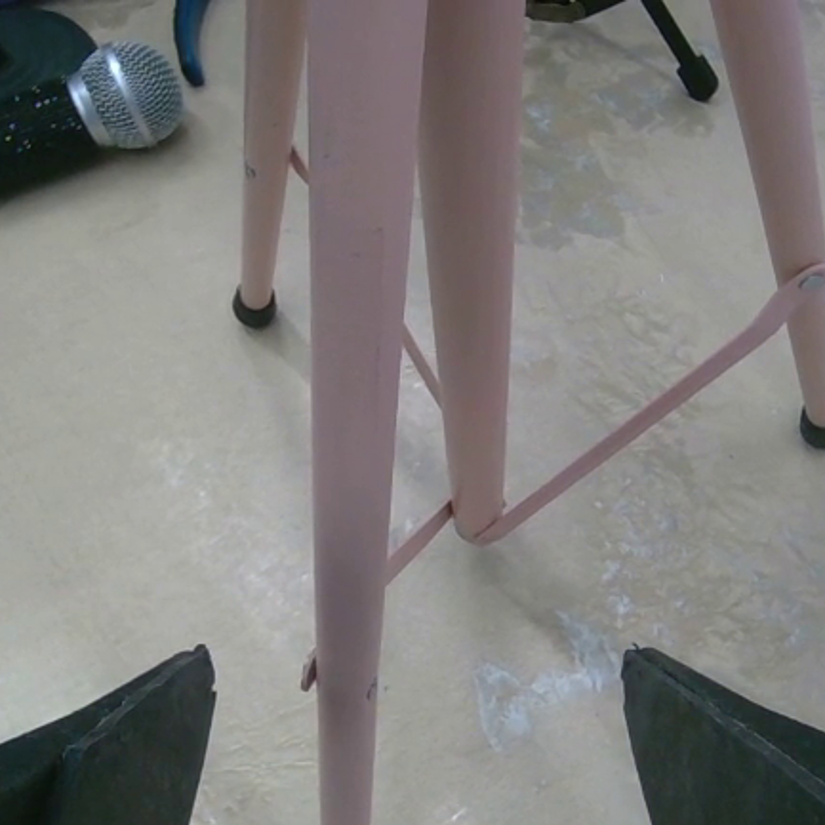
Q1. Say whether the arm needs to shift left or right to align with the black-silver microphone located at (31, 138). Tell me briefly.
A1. The black-silver microphone lies to the gripper's left.

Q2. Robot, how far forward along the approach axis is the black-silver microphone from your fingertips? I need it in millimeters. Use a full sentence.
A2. Ignoring sideways offset, the black-silver microphone is ahead of the fingertips along the gripper's axis by 331 mm.

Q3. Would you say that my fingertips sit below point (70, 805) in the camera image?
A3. No.

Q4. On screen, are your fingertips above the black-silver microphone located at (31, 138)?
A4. No.

